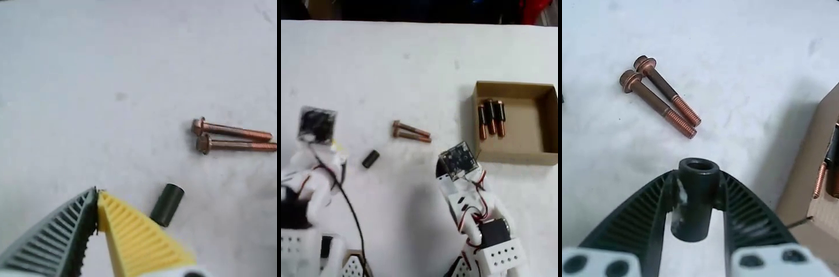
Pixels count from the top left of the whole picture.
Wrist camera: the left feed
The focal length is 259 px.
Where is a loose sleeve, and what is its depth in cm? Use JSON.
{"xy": [167, 204], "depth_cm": 22.0}
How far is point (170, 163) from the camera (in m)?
0.25
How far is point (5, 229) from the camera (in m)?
0.24
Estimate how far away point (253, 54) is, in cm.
30.7
